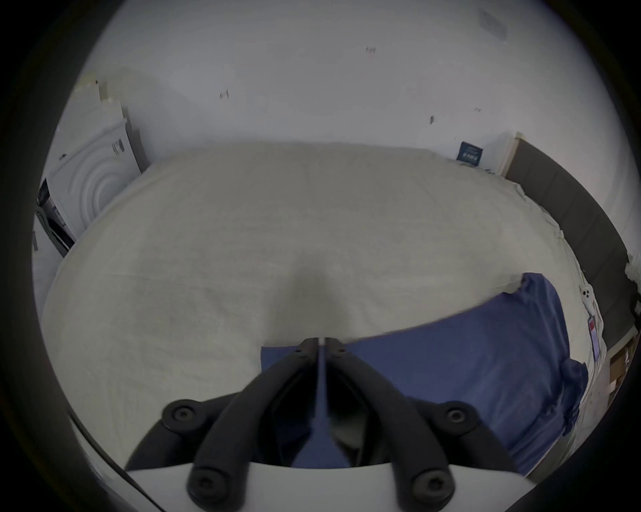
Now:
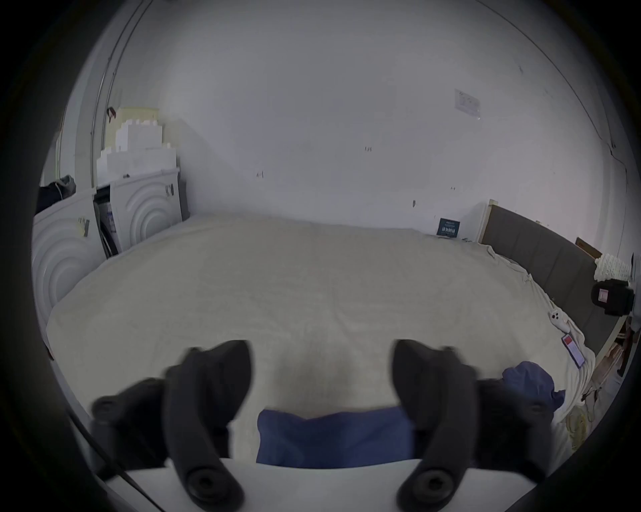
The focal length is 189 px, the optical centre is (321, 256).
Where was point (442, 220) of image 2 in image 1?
[463, 144]
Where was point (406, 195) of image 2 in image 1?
[423, 108]
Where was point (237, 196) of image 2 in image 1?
[199, 127]
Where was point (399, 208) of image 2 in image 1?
[413, 124]
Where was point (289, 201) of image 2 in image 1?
[266, 120]
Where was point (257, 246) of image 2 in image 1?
[221, 186]
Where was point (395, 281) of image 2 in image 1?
[437, 229]
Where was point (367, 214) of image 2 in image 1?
[372, 129]
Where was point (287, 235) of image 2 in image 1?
[265, 162]
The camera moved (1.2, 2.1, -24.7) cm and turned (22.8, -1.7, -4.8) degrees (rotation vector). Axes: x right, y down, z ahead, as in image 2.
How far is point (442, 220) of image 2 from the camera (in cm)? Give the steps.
Match in image 1: (463, 144)
Lens distortion: too large to triangulate
Depth: about 111.9 cm
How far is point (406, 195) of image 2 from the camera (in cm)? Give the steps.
Match in image 1: (423, 108)
Lens distortion: too large to triangulate
Depth: about 107.8 cm
